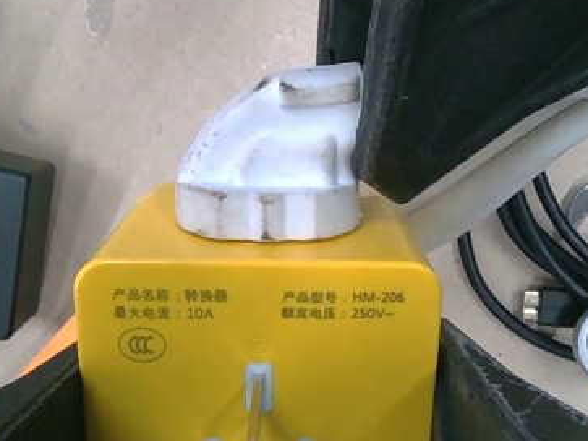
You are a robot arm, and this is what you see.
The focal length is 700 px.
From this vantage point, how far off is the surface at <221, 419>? approx. 11.6 cm
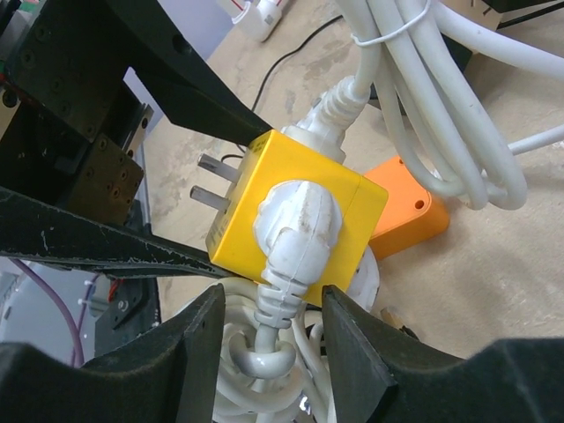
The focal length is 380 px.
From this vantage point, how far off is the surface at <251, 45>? approx. 54.6 cm
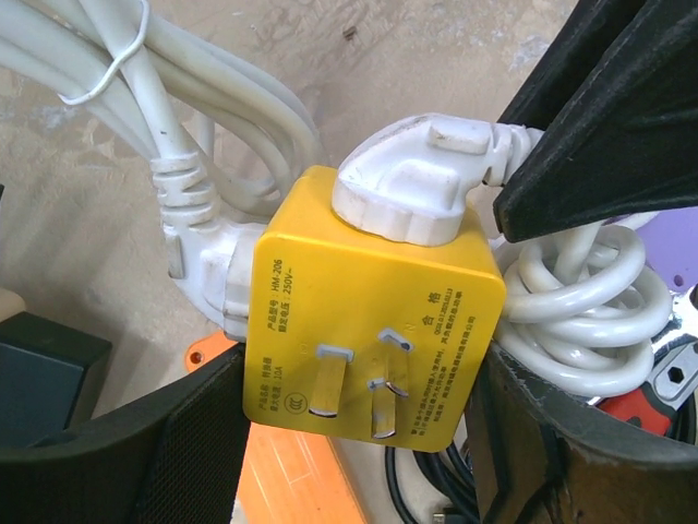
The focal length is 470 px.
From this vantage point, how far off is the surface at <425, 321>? approx. 11.1 cm
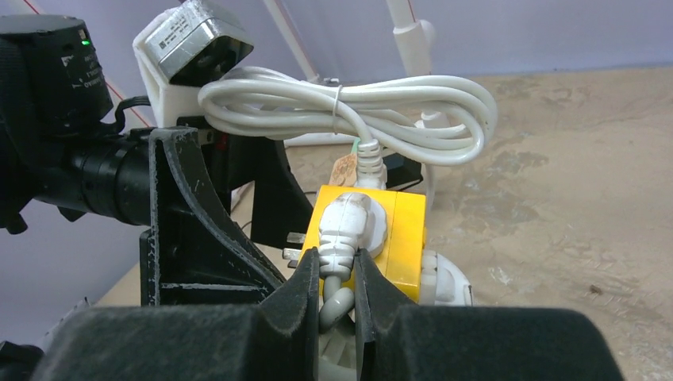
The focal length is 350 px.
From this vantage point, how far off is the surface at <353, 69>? approx. 82.8 cm
